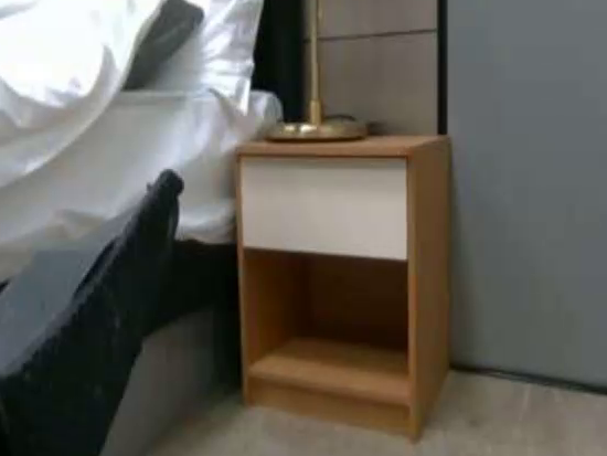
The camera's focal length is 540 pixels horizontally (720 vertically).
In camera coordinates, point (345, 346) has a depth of 128.3 centimeters.
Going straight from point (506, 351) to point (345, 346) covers 37.4 centimeters.
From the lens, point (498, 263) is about 118.7 centimeters away.
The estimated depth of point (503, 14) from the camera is 111.9 centimeters.
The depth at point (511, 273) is 117.3 centimeters.
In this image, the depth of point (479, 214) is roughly 119.8 centimeters.
